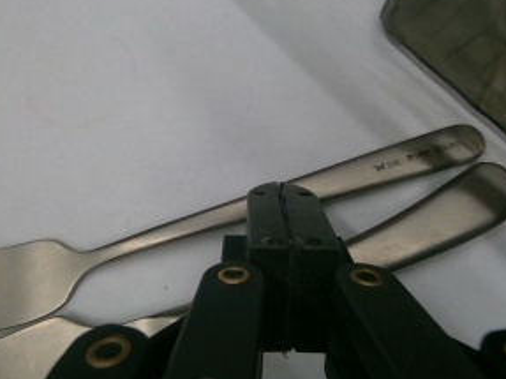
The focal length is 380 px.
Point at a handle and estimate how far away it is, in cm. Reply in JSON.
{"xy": [471, 203], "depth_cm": 11.1}
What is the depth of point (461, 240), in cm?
10.9
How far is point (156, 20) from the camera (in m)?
0.144
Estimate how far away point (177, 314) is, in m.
0.105
